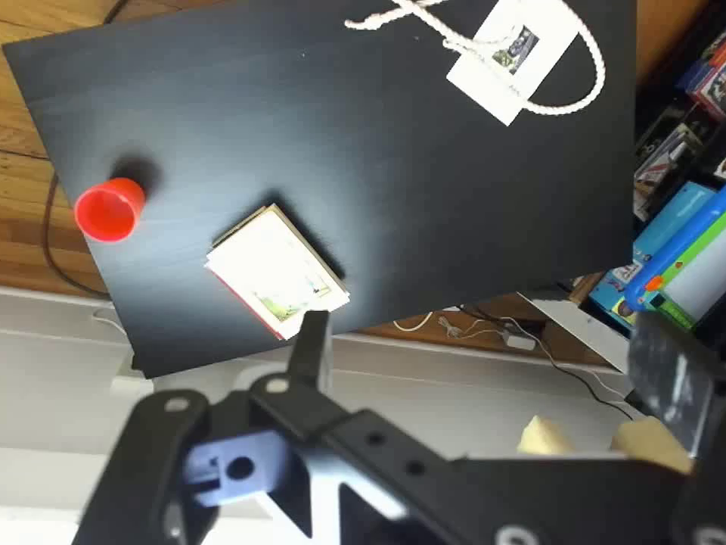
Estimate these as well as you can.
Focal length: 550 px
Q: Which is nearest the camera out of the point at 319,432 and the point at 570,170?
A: the point at 319,432
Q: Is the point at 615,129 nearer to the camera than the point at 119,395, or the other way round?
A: the point at 615,129
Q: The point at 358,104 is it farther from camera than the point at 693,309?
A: no
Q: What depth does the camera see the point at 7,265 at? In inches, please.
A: roughly 52.7 inches
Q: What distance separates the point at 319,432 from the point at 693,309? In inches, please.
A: roughly 48.4 inches
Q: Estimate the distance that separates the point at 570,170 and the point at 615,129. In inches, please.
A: roughly 3.7 inches
